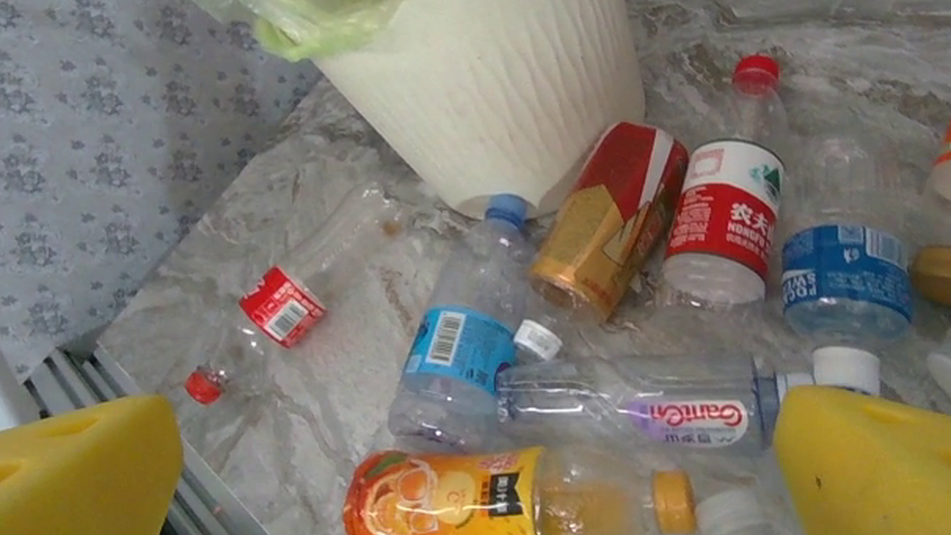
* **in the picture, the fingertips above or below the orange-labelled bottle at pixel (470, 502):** above
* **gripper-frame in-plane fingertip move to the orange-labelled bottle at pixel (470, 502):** 1 millimeter left, 233 millimeters down
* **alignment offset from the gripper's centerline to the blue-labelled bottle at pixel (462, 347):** 6 millimeters left and 191 millimeters down
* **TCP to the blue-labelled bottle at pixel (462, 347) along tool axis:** 248 millimeters
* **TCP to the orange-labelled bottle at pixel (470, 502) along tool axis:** 165 millimeters
